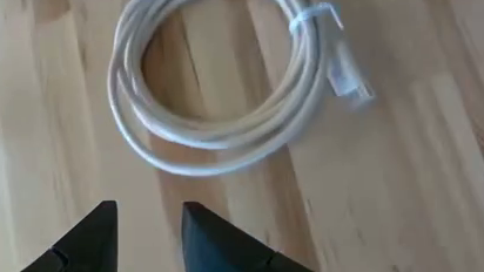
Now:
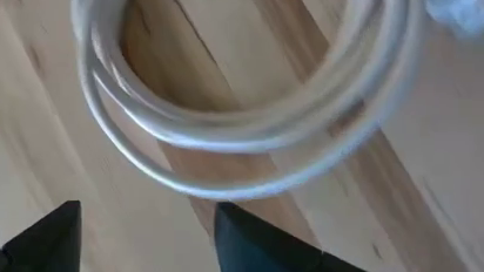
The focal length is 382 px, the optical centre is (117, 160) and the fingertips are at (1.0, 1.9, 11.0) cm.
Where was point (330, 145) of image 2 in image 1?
[254, 151]
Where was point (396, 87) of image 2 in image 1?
[299, 124]
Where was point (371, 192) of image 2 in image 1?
[273, 190]
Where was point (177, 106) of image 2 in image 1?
[166, 109]
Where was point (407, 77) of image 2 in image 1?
[305, 120]
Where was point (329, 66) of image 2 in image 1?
[267, 104]
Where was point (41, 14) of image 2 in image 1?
[96, 26]
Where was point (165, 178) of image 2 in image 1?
[146, 155]
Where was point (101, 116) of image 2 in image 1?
[114, 104]
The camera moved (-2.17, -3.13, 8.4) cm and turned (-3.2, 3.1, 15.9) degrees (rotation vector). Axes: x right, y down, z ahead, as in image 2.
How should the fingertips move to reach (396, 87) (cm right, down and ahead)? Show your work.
Match in image 1: (299, 124)
Lens distortion: small
With the camera's turn undone = (299, 124) rotated by (3.2, -3.1, -15.9) degrees = (257, 58)
Shift in x = 257 − 396 = -139 px
Pixels from centre = 257 − 117 = 140 px
Depth = (focal length × move right − pixels from centre × move ahead) ÷ shift = (382 × (-2.17) − 140 × 8.4) ÷ (-139) = (-828.94 − 1176) ÷ (-139) = -2004.94 ÷ (-139) = 14.4 cm
Right of the camera = (x − centre x) × depth ÷ focal length = (396 − 117) × 14.4 ÷ 382 = 10.5 cm
Down from the camera = (y − centre y) × depth ÷ focal length = (87 − 160) × 14.4 ÷ 382 = -2.8 cm
Offset = (right, down, depth) − fingertips = (10.5, -2.8, 14.4) − (1.0, 1.9, 11.0) = (9.5, -4.7, 3.4) cm
If I closed now, would that point be between the fingertips? no
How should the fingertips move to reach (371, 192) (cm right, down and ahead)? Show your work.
Match in image 1: (273, 190)
Lens distortion: small
With the camera's turn undone = (273, 190) rotated by (3.2, -3.1, -15.9) degrees = (249, 128)
Shift in x = 249 − 371 = -122 px
Pixels from centre = 249 − 117 = 132 px
Depth = (focal length × move right − pixels from centre × move ahead) ÷ shift = (382 × (-2.17) − 132 × 8.4) ÷ (-122) = (-828.94 − 1108.8) ÷ (-122) = -1937.74 ÷ (-122) = 15.9 cm
Right of the camera = (x − centre x) × depth ÷ focal length = (371 − 117) × 15.9 ÷ 382 = 10.6 cm
Down from the camera = (y − centre y) × depth ÷ focal length = (192 − 160) × 15.9 ÷ 382 = 1.3 cm
Offset = (right, down, depth) − fingertips = (10.6, 1.3, 15.9) − (1.0, 1.9, 11.0) = (9.6, -0.6, 4.9) cm
If I closed now, would that point be between the fingertips? no
